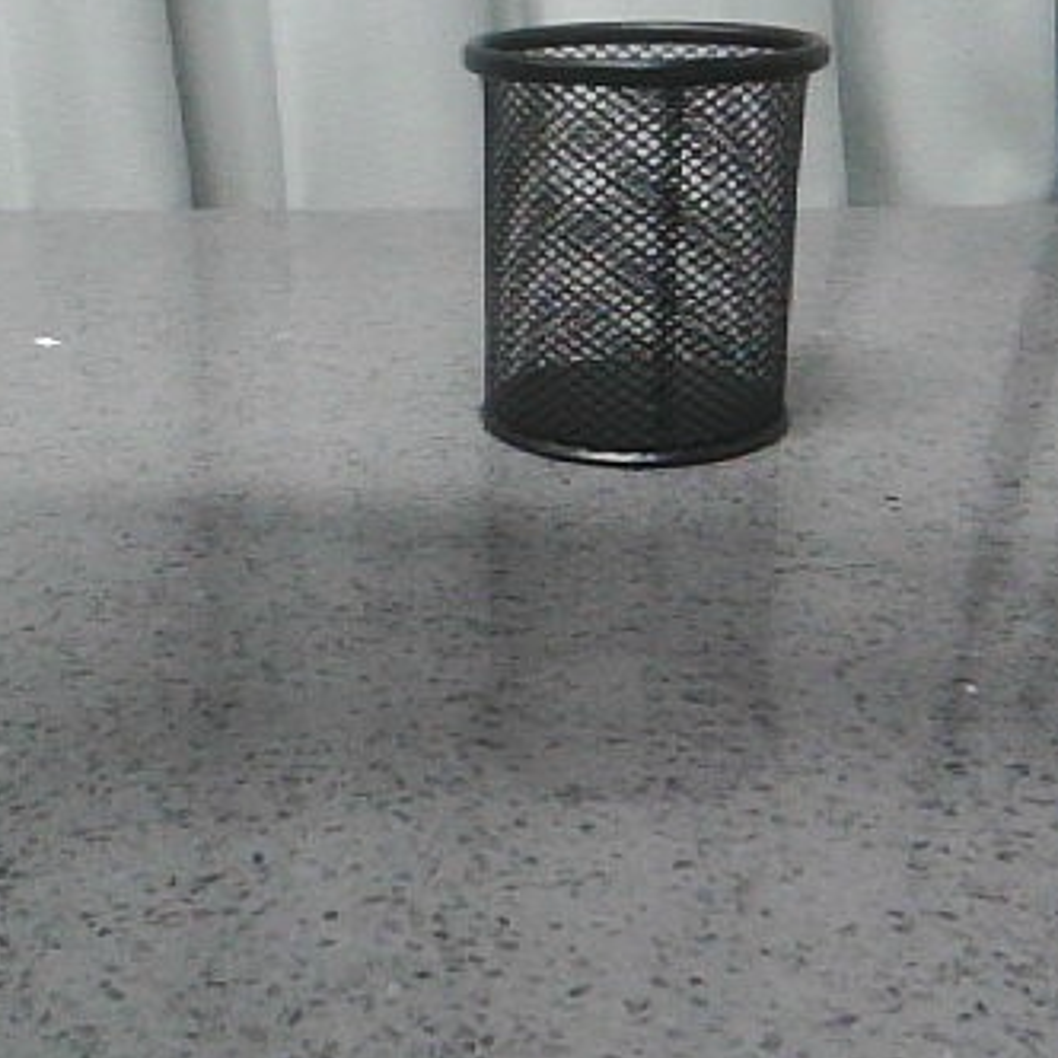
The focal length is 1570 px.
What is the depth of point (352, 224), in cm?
67.6
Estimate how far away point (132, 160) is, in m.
0.66
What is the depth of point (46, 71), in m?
0.65
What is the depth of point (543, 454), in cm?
39.2
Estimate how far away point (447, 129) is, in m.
0.66
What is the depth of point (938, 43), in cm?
68.7
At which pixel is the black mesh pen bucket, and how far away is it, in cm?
(654, 336), 37.0 cm
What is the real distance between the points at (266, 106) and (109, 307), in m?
0.11
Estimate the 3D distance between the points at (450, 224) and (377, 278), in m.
0.04
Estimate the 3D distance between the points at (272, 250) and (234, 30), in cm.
9.6
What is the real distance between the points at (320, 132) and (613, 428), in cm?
33.4
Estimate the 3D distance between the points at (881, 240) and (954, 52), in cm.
8.6
